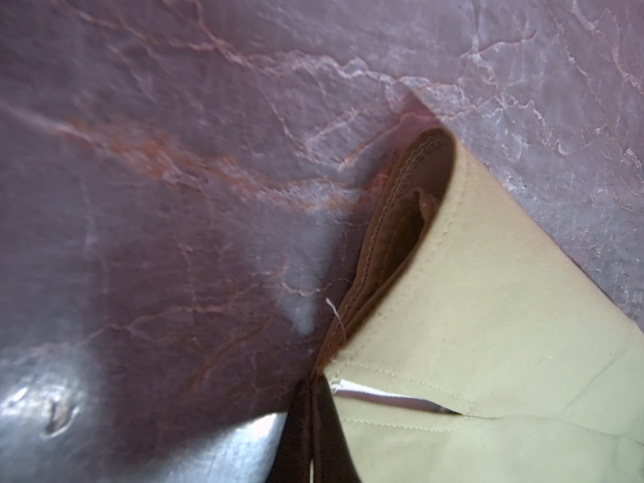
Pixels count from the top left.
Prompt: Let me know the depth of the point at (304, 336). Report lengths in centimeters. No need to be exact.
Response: 10 cm

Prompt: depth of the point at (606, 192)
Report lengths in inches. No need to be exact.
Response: 8 in

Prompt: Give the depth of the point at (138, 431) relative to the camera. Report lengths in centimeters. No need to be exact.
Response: 7 cm

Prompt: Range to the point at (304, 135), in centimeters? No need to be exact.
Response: 8 cm

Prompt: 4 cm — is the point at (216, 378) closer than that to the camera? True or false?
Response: False

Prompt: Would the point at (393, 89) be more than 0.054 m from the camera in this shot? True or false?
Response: True

